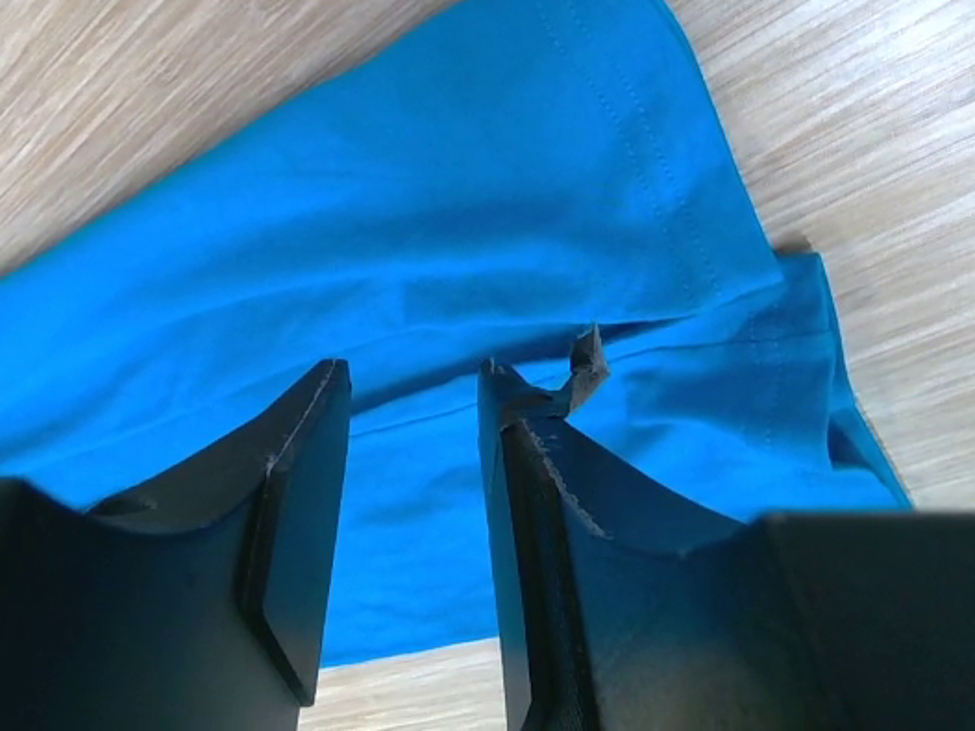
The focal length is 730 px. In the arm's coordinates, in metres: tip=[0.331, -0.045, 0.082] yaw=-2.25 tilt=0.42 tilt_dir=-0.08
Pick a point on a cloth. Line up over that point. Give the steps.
Cloth: at (518, 180)
Where the gripper would land: (471, 238)
Gap right in the picture ≈ 0.012 m
Gap up in the picture ≈ 0.017 m
Picture right, in the arm's axes = (cos(yaw), sin(yaw)) = (cos(-2.25), sin(-2.25)) = (-0.628, -0.778)
Picture up, in the arm's axes = (-sin(yaw), cos(yaw)) = (0.778, -0.628)
Move = gap right × picture right + gap up × picture up = 0.012 × (-0.628, -0.778) + 0.017 × (0.778, -0.628) = (0.006, -0.020) m
Goal = tip + move = (0.331, -0.045) + (0.006, -0.020) = (0.337, -0.065) m
Distance to move = √(0.006² + (-0.020)²) = 0.021 m
Already lined up (within 0.02 m)? 0.021 ≥ 0.02, so no
